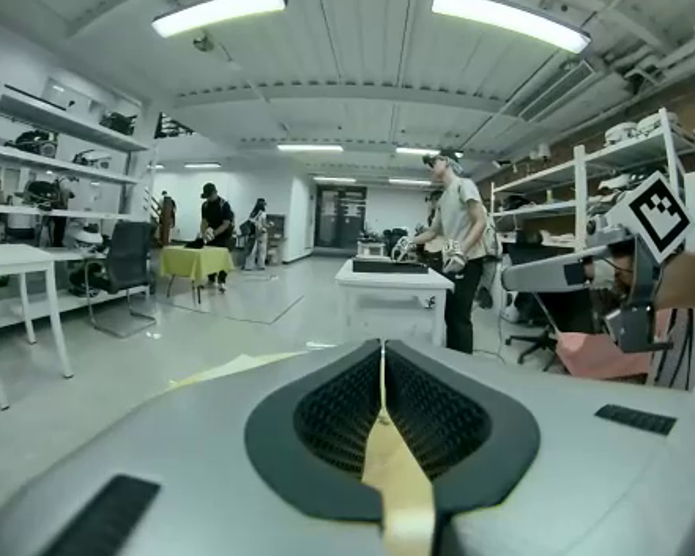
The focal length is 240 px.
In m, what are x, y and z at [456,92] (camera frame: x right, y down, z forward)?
(1.386, -2.399, 2.295)

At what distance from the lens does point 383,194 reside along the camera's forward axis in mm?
5278

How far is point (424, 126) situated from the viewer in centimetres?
344.4

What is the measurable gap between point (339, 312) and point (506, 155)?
4851 millimetres

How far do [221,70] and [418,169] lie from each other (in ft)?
13.879

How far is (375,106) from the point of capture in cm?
296.7

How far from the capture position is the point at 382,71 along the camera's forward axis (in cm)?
212.8

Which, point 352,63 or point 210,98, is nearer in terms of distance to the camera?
point 352,63

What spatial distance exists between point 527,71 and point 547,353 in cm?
300.6

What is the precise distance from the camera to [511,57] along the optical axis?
4.652ft

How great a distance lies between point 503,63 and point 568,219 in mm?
2162

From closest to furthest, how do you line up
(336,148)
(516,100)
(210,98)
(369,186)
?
(516,100)
(210,98)
(336,148)
(369,186)

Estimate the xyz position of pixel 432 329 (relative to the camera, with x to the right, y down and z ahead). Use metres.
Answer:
(0.451, 0.294, 1.254)

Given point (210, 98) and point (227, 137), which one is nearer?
point (210, 98)

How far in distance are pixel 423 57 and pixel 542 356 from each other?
127.10 inches

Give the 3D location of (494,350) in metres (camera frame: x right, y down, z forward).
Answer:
(1.320, 0.727, 1.980)

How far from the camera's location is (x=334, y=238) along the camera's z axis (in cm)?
582.4

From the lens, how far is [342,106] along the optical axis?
305.5 centimetres

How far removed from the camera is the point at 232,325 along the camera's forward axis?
2508 millimetres

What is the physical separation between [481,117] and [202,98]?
4378 mm

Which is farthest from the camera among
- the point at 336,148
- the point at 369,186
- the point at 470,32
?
the point at 369,186

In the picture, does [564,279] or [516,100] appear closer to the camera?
[564,279]

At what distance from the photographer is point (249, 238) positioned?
5368 millimetres
